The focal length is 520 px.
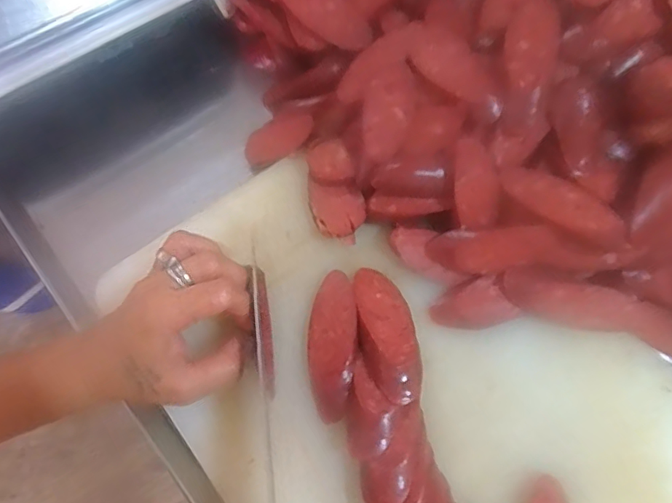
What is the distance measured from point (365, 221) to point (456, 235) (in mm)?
72

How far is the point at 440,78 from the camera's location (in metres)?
0.386

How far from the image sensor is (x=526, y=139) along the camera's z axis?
369 millimetres

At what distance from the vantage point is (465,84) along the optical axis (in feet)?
1.241

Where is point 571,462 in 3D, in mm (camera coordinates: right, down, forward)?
(156, 140, 341)

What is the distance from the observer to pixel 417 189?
38.0 cm

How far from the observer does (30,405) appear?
0.315 meters

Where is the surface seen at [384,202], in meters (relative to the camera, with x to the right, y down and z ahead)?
(0.037, -0.037, 0.394)

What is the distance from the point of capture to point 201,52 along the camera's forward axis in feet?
1.646

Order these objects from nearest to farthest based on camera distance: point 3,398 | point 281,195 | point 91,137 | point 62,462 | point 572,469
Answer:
point 3,398, point 572,469, point 281,195, point 91,137, point 62,462

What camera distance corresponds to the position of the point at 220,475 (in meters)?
0.343

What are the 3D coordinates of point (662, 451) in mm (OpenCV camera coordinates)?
(217, 133, 344)

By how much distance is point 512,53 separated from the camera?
14.42 inches

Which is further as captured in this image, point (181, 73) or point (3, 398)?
point (181, 73)

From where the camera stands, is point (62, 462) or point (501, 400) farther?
point (62, 462)

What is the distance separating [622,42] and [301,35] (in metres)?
0.247

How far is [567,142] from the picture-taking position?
36.6 centimetres

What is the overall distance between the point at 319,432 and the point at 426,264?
0.142 metres

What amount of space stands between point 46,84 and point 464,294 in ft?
1.265

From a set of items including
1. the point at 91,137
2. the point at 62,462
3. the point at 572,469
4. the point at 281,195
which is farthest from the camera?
the point at 62,462

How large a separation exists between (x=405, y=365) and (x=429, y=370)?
4.4 centimetres

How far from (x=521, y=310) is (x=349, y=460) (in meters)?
0.160

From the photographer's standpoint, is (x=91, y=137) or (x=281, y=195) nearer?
(x=281, y=195)
